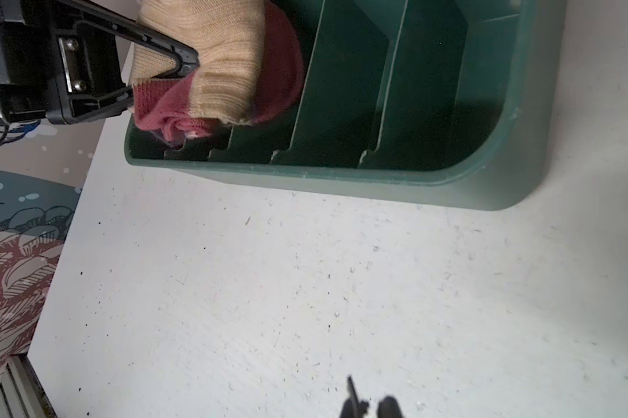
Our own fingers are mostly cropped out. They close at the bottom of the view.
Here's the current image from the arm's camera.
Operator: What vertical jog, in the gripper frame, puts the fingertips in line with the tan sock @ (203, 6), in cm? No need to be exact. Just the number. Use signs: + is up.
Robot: 9
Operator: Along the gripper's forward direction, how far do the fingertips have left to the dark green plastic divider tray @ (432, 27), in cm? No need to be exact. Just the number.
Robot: 15
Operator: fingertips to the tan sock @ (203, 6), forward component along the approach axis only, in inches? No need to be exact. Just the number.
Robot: 7
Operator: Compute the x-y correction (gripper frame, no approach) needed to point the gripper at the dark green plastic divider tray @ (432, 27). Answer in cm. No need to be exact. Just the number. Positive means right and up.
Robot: (4, 8)
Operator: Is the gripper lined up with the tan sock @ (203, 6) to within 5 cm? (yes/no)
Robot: no
